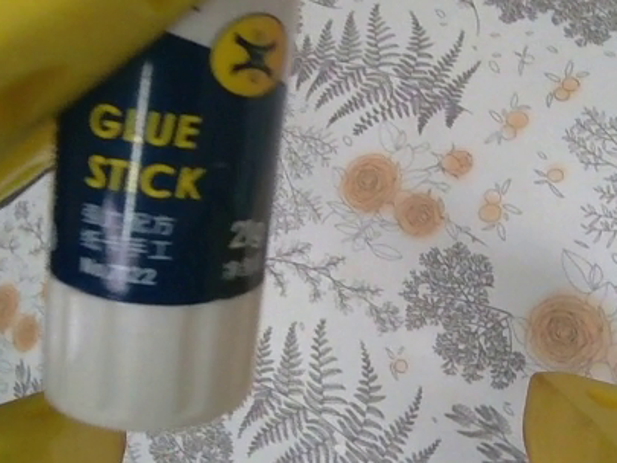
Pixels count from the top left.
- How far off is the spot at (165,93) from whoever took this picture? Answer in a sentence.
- It's roughly 5.4 cm from the lens.
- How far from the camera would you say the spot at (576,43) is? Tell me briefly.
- Somewhere near 35.2 cm.
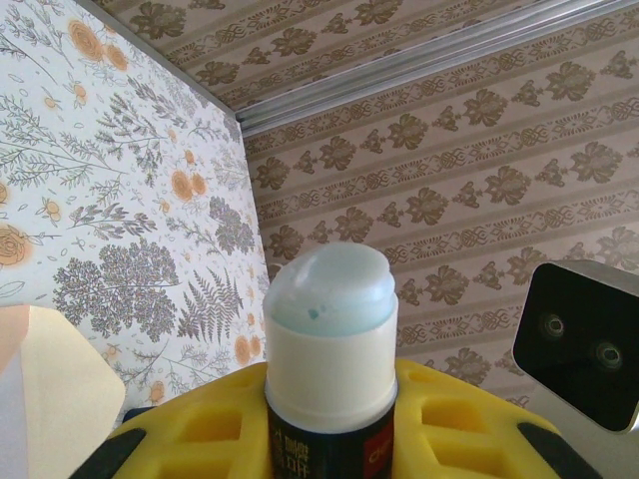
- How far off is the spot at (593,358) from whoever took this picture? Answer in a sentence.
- It's roughly 11.4 cm from the lens.
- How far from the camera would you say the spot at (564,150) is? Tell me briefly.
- Somewhere near 63.0 cm.
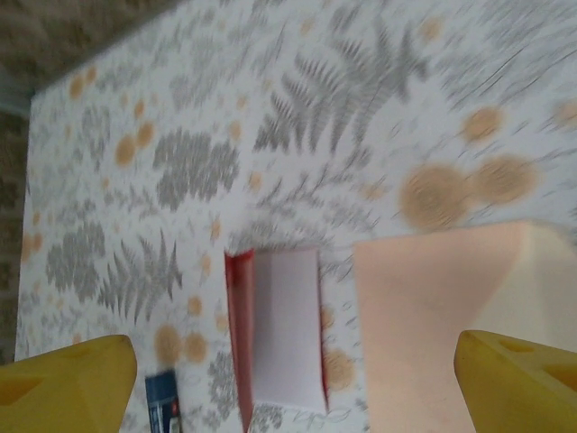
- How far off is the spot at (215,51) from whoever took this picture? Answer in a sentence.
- It's roughly 36.6 cm from the lens.
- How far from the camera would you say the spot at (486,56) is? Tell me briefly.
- Somewhere near 22.8 cm.
